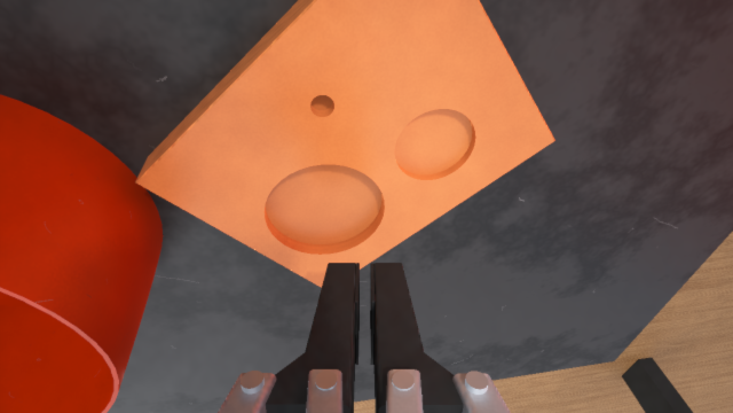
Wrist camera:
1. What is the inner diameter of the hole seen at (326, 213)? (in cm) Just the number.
5
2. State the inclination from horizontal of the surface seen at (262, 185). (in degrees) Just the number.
0
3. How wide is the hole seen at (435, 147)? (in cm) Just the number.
3
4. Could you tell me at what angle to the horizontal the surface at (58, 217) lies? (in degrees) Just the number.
89
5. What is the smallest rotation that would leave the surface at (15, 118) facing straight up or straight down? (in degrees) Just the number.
87
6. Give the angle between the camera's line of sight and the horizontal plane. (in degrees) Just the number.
48
